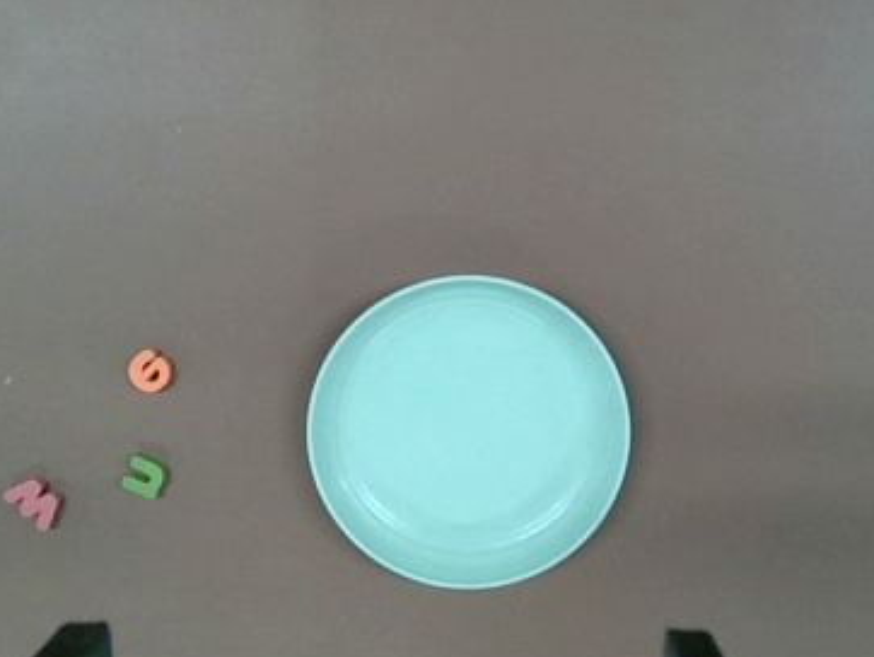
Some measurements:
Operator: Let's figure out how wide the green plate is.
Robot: 20.0 cm.
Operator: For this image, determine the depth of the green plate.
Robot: 59.4 cm.
